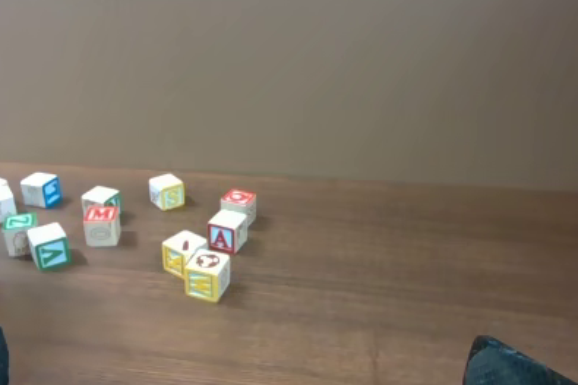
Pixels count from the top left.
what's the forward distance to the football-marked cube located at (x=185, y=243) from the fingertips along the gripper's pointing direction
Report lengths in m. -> 0.30 metres
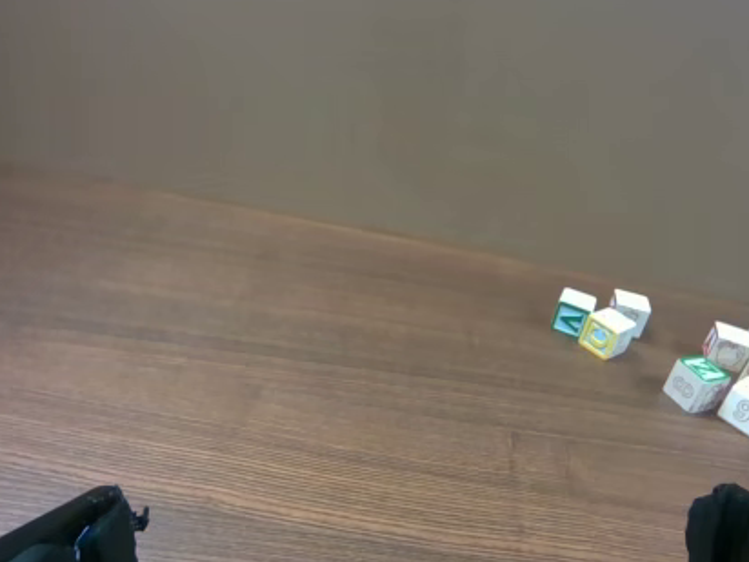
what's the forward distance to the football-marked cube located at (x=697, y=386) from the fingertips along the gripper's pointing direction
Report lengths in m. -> 0.30 metres
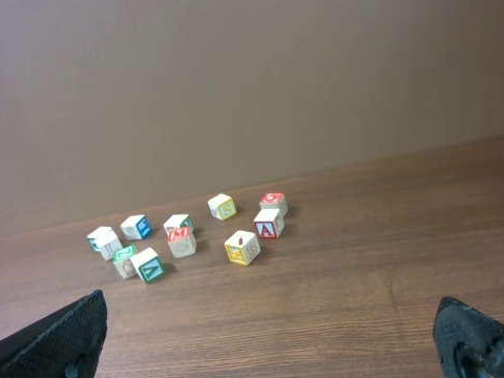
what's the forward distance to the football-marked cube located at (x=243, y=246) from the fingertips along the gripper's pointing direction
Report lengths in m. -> 0.28 metres
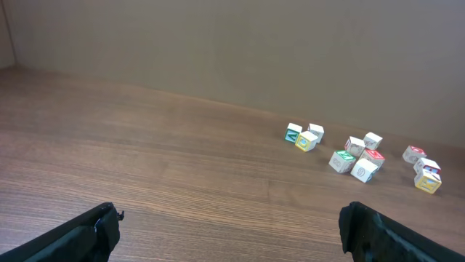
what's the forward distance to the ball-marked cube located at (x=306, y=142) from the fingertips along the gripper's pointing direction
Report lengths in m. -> 0.36 metres
